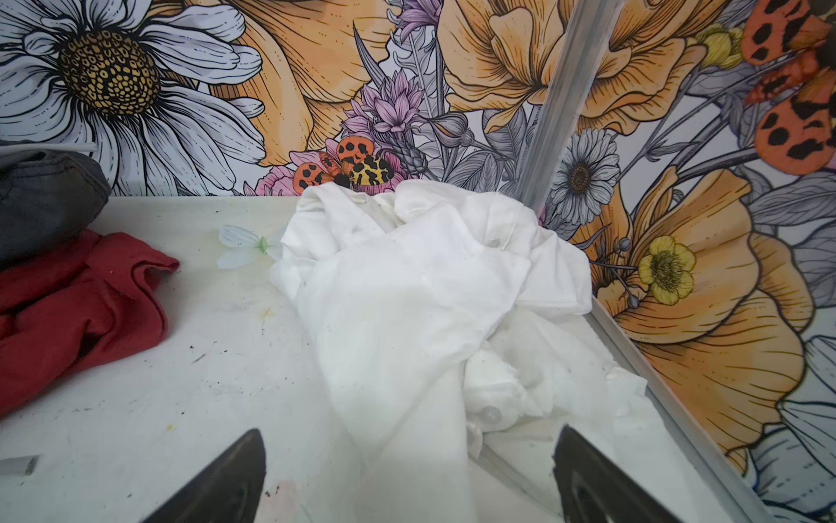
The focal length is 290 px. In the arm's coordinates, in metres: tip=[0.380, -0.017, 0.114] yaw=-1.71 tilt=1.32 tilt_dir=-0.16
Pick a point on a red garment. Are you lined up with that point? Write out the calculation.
Red garment: at (82, 314)
Spot straight below the gripper: (400, 487)
Offset right in the image ≈ -0.226 m
Offset up in the image ≈ 0.104 m
Image right, in the arm's axes = (cos(yaw), sin(yaw)) = (cos(-1.71), sin(-1.71)) = (-0.139, -0.990)
Image up, in the arm's axes = (-sin(yaw), cos(yaw)) = (0.990, -0.139)
Move = offset right × image right + offset up × image up = -0.226 × (-0.139, -0.990) + 0.104 × (0.990, -0.139) = (0.134, 0.209) m
New position = tip + move = (0.380, -0.017) + (0.134, 0.209) = (0.514, 0.192) m
Distance to move = √(0.134² + 0.209²) = 0.248 m
Lined up (within 0.02 m)? 0.248 ≥ 0.02, so no
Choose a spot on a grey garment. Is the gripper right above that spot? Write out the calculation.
Grey garment: at (74, 186)
Spot straight below the gripper: (400, 487)
Offset right in the image ≈ -0.269 m
Offset up in the image ≈ 0.189 m
Image right, in the arm's axes = (cos(yaw), sin(yaw)) = (cos(-1.71), sin(-1.71)) = (-0.139, -0.990)
Image up, in the arm's axes = (-sin(yaw), cos(yaw)) = (0.990, -0.139)
Move = offset right × image right + offset up × image up = -0.269 × (-0.139, -0.990) + 0.189 × (0.990, -0.139) = (0.225, 0.240) m
New position = tip + move = (0.380, -0.017) + (0.225, 0.240) = (0.605, 0.223) m
Distance to move = √(0.225² + 0.240²) = 0.329 m
Lined up (within 0.02 m)? 0.329 ≥ 0.02, so no
